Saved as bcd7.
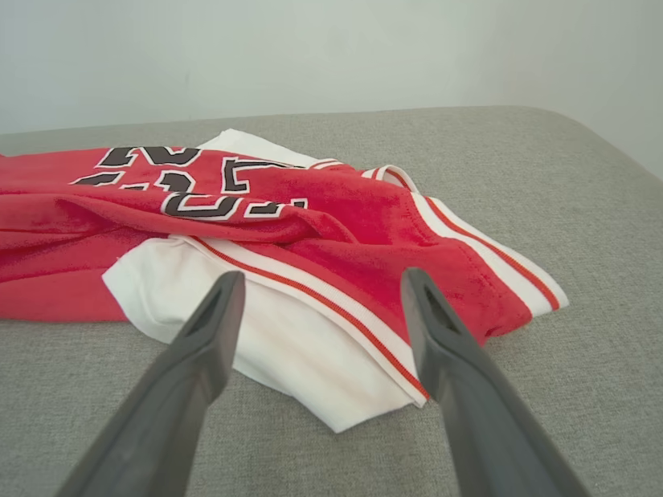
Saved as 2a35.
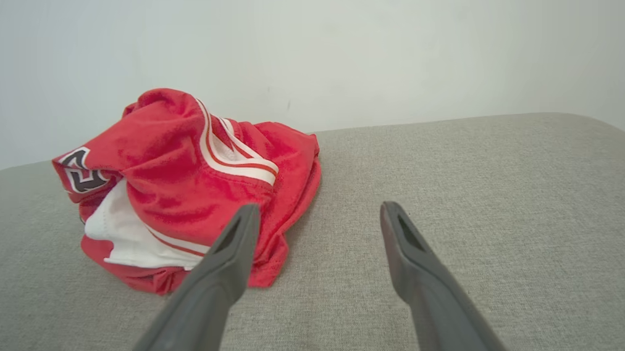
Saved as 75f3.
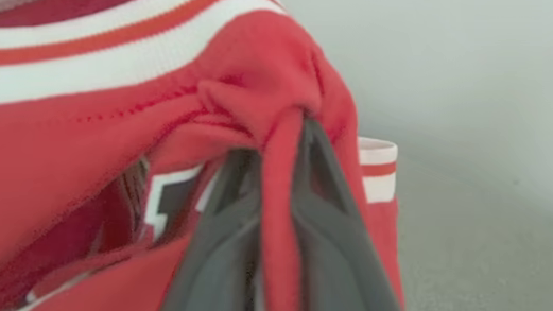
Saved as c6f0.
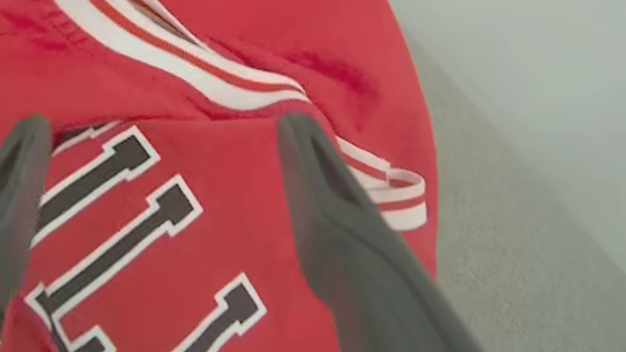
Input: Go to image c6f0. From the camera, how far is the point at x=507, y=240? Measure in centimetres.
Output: 42.7 cm
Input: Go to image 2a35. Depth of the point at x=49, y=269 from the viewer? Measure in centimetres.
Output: 26.0 cm
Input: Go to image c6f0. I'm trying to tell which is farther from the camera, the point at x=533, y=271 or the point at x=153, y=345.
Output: the point at x=533, y=271
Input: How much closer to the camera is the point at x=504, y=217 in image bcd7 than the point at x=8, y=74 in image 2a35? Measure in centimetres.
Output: 38.0 cm
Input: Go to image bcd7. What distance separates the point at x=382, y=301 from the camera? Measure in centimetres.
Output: 19.6 cm
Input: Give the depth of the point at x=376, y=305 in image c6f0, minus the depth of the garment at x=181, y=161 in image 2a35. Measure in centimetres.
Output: -13.6 cm
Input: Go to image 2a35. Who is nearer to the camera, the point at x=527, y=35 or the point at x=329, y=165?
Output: the point at x=329, y=165
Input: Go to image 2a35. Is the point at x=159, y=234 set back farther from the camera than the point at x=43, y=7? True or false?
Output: false
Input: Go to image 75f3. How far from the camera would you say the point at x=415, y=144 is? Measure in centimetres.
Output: 64.5 cm
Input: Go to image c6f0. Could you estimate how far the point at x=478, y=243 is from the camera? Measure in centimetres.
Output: 39.6 cm
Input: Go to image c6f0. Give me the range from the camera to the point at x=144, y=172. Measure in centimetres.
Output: 15.8 cm
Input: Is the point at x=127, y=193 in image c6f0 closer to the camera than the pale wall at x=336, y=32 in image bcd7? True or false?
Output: true
